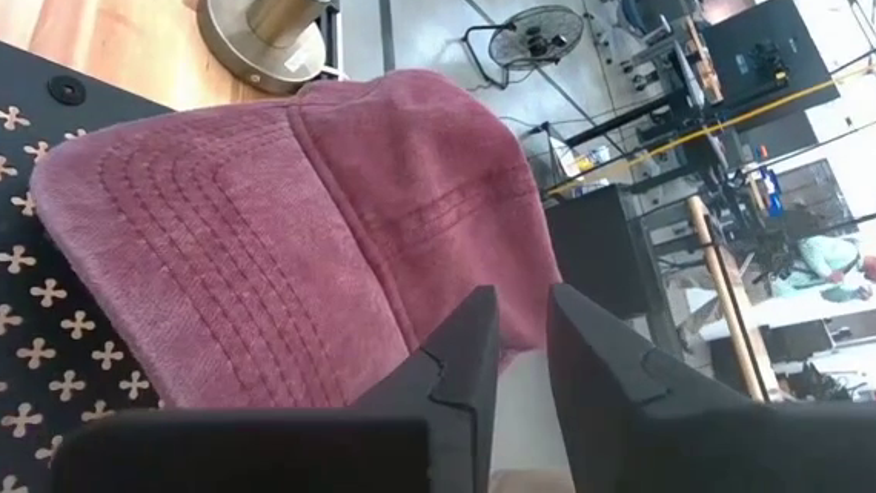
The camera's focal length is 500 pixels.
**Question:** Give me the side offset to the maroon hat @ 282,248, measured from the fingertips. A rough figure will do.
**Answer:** 7 cm left.

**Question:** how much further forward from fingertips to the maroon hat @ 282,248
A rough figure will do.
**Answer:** Approximately 3 cm.

